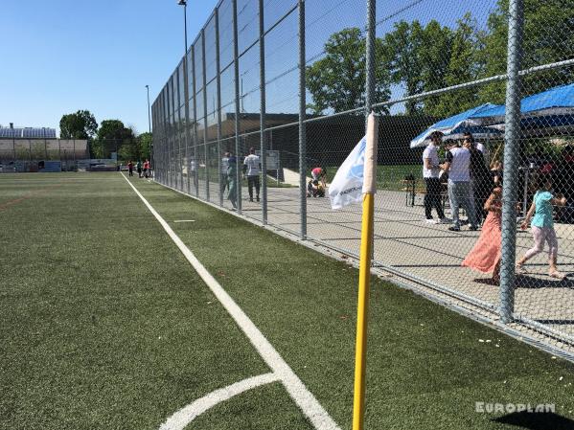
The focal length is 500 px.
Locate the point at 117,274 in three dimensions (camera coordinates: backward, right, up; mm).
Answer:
(-6338, -2134, -747)

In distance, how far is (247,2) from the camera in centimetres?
1176

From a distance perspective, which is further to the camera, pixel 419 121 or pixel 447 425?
pixel 419 121

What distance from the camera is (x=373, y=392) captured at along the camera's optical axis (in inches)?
121

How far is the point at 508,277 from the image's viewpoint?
4197mm

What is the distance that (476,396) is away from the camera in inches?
118

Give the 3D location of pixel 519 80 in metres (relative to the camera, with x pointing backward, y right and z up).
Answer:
(-3.95, 1.83, 1.05)

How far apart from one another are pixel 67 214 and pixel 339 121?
981 cm

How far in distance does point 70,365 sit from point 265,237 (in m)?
6.07

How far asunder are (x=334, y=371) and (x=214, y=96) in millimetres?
13562

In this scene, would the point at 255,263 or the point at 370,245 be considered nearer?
the point at 370,245

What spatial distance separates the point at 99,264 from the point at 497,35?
5.60 m

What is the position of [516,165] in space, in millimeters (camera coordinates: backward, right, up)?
(-4076, 1852, 403)

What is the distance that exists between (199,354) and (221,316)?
2.94ft

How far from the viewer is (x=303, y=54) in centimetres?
832

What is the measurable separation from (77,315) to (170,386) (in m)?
1.90

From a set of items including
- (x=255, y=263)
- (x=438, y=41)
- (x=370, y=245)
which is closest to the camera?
(x=370, y=245)

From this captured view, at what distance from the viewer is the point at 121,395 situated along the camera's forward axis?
3.07 m

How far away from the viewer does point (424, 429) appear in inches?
104

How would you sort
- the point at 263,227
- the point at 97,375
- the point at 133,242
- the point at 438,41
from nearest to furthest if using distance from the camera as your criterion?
the point at 97,375, the point at 438,41, the point at 133,242, the point at 263,227

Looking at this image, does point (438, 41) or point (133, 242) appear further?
point (133, 242)

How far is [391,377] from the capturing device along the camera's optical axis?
10.7ft

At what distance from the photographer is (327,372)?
3.35 m
